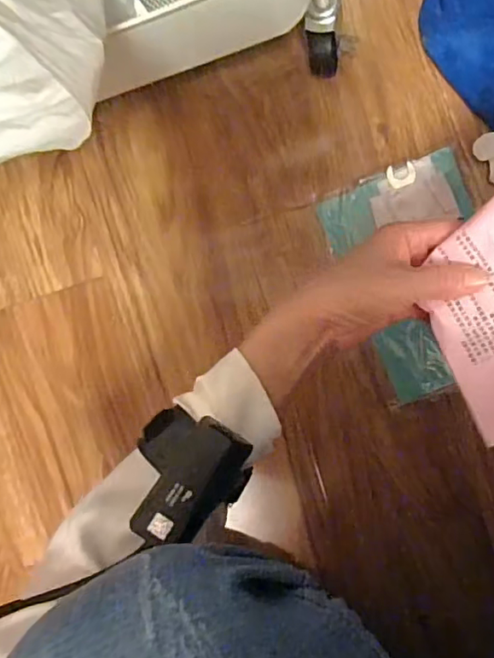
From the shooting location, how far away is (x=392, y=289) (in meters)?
0.33

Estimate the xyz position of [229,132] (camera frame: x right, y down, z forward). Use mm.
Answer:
(-10, -192, 529)

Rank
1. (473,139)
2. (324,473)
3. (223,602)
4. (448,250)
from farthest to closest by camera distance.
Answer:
(324,473) > (473,139) > (448,250) > (223,602)

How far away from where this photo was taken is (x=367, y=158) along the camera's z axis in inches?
19.44

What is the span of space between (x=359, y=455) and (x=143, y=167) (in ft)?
1.19

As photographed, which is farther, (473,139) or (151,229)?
(151,229)

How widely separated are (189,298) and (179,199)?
3.91 inches

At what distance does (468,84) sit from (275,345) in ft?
1.06

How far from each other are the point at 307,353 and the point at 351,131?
269mm

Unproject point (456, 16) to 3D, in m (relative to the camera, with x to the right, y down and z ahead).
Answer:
(0.193, -0.285, 0.451)

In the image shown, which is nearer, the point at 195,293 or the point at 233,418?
the point at 233,418

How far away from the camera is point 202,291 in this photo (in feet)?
1.80

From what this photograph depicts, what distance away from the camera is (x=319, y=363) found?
0.51 meters

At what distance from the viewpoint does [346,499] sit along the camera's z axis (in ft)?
1.70

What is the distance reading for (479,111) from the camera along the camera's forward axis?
0.46m

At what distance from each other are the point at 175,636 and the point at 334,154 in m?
0.44

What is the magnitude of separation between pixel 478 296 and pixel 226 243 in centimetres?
28.6

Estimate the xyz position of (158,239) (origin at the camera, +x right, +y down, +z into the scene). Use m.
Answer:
(-0.082, -0.090, 0.559)

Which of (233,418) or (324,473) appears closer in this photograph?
(233,418)

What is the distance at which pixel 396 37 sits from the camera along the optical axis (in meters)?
0.48

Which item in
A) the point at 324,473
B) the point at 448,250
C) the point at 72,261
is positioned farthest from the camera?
the point at 72,261

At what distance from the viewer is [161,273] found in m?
0.56

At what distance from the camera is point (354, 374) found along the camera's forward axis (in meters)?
0.51
